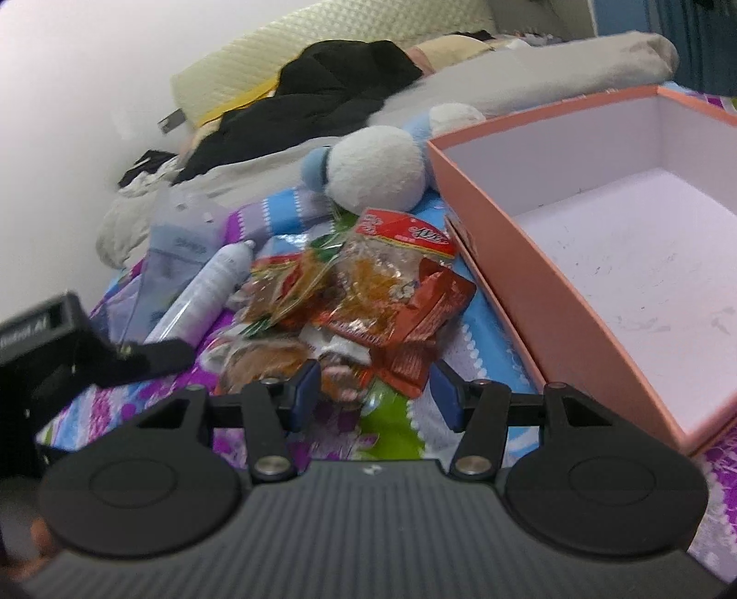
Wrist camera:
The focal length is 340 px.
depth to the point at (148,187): 0.804m
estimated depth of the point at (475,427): 0.070m
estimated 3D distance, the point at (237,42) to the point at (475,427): 1.994m
